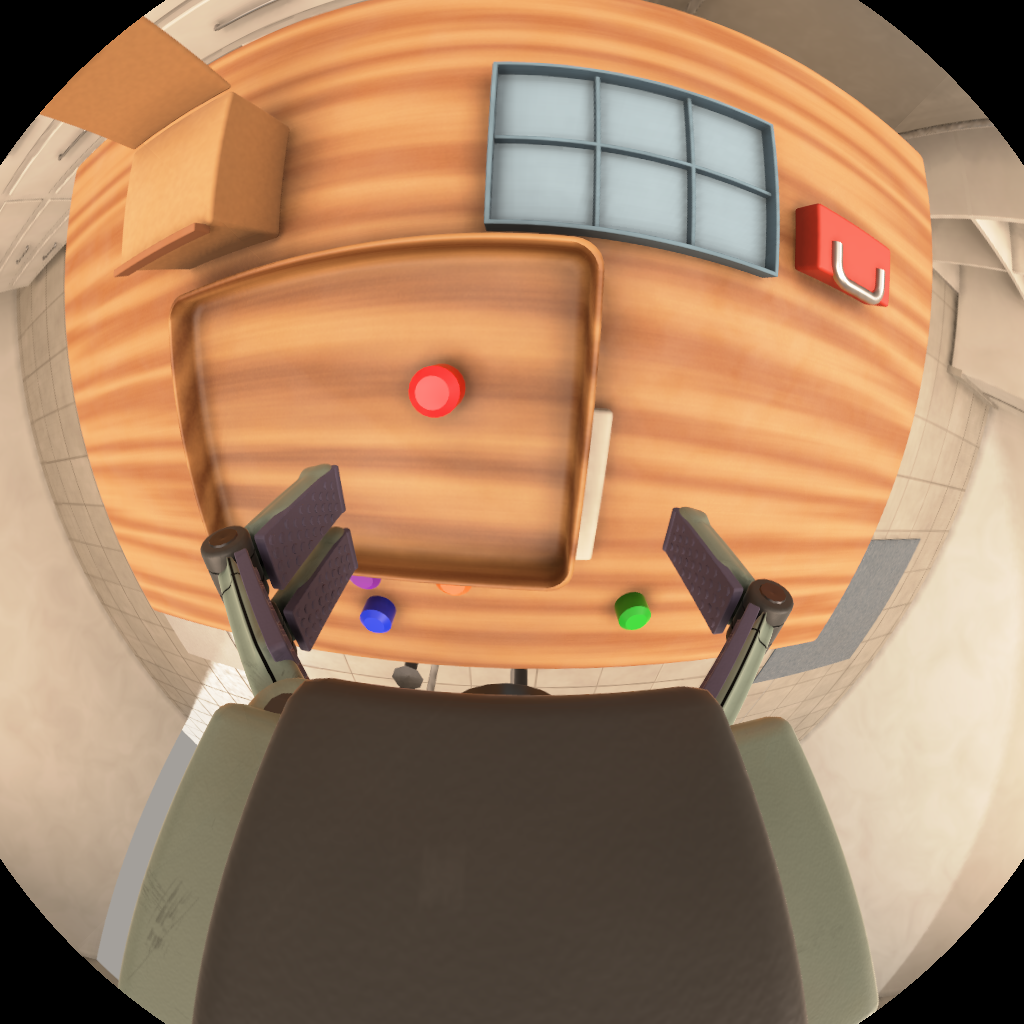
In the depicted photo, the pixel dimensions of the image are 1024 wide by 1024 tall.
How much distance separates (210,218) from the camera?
0.099 metres

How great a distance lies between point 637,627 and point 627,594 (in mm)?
29

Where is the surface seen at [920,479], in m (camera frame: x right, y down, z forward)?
(2.087, -0.166, 1.067)

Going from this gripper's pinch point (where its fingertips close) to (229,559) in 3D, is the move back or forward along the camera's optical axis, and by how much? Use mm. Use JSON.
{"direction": "back", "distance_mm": 62}

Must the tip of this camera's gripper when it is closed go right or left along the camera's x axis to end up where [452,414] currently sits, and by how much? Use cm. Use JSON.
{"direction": "left", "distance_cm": 3.3}

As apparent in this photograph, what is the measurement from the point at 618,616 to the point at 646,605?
0.025 metres

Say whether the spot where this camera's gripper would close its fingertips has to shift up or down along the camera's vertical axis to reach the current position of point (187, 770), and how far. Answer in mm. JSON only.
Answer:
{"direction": "down", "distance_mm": 28}

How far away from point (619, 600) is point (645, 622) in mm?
29

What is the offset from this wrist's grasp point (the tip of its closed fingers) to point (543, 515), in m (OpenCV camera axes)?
(0.021, -0.002, 0.101)

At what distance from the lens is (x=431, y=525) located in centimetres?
24.0

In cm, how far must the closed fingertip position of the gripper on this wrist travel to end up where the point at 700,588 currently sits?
7.0

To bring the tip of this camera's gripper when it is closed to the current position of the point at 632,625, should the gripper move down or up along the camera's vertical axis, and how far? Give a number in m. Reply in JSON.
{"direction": "down", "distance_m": 0.088}

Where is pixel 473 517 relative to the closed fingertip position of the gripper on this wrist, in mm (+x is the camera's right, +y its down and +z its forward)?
(-23, -1, 103)

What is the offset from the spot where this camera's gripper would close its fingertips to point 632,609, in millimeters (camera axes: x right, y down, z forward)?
(97, 73, 145)

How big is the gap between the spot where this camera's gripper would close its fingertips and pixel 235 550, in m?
0.089

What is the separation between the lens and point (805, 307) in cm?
17.7

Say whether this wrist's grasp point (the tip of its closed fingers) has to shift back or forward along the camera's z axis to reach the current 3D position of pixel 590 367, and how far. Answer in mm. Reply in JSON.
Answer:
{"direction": "forward", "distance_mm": 37}

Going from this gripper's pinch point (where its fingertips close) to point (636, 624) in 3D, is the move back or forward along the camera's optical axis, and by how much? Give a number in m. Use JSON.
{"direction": "forward", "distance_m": 0.149}

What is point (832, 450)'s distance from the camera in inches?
8.96

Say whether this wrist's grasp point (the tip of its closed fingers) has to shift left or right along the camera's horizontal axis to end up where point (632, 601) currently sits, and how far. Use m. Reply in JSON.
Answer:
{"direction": "right", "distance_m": 0.098}
